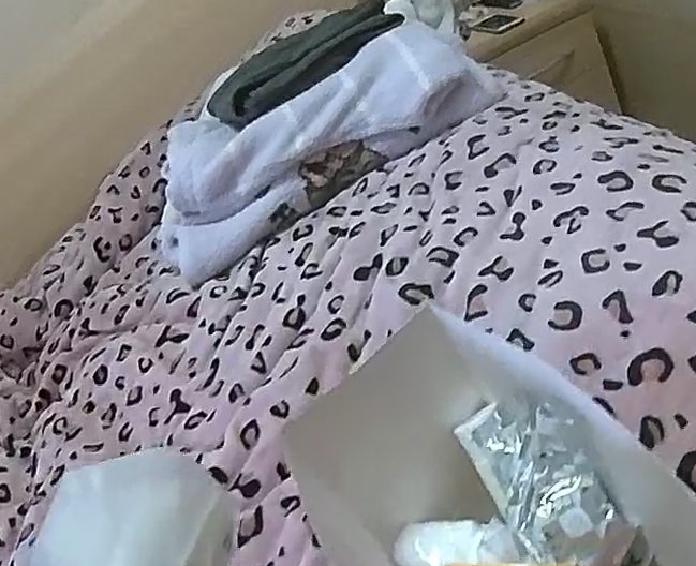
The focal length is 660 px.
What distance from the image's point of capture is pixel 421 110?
2.892 feet

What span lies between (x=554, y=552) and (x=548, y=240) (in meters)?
0.39

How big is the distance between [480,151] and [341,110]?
0.21 meters

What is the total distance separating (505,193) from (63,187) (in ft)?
4.22

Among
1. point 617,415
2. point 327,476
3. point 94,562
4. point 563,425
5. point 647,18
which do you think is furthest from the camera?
point 647,18

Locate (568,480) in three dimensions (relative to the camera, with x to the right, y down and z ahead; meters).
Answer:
(0.099, 0.088, 0.275)

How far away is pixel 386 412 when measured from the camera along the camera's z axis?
338 mm

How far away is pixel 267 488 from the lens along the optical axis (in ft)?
1.84

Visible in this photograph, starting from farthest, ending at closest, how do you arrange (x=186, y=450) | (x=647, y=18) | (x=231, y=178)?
1. (x=647, y=18)
2. (x=231, y=178)
3. (x=186, y=450)

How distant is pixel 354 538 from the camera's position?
308 millimetres

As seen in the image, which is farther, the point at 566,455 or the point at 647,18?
the point at 647,18

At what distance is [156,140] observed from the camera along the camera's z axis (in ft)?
4.17

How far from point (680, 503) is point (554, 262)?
410 millimetres

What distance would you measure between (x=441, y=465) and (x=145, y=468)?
22.5cm

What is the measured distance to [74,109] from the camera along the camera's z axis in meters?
1.54

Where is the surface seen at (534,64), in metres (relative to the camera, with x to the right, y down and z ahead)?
(0.409, -0.541, 1.490)

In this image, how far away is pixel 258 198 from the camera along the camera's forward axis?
93.4 cm

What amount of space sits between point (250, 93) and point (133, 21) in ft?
2.74

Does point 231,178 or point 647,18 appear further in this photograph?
point 647,18

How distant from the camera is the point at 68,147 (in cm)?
157.0

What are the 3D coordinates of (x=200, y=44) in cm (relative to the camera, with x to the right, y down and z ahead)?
(-39.7, -61.5, 158.2)

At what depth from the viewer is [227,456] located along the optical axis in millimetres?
610

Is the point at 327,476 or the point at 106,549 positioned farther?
the point at 327,476
